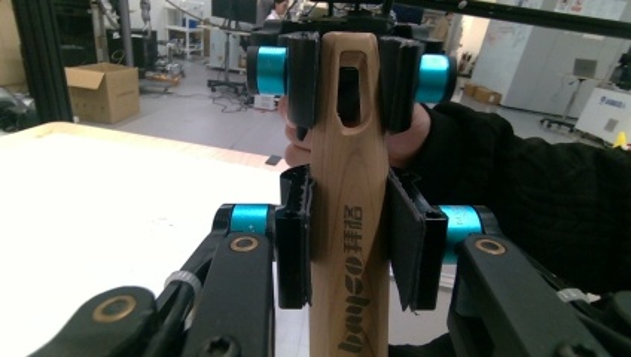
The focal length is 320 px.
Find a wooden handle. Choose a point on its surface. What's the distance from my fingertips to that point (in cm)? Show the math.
Where the fingertips would meet: at (343, 199), depth ≈ 11.4 cm
Wooden handle: at (348, 155), depth ≈ 7.8 cm
Ahead = object depth − fingertip depth = 7.8 − 11.4 = -3.6 cm
Right of the fingertips ≈ -0.2 cm
Down from the fingertips ≈ -1.3 cm
Straight-line distance = √(ahead² + right² + down²) = √((-3.6)² + (-0.2)² + (-1.3)²) = 3.8 cm
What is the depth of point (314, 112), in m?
0.087
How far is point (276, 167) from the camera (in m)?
0.593
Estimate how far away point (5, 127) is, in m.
1.916
